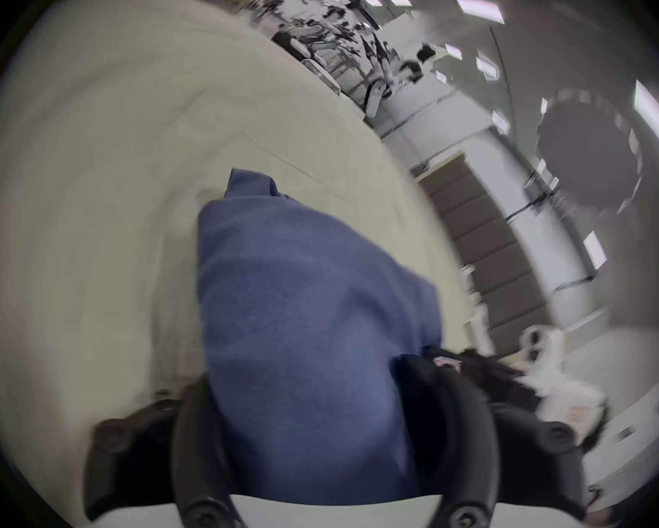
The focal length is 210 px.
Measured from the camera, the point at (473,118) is 1.98 m away.
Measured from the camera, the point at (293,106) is 0.25 m away.
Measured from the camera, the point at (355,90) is 3.59 m away.
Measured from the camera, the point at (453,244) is 0.98 m away.
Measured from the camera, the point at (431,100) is 2.52 m away.
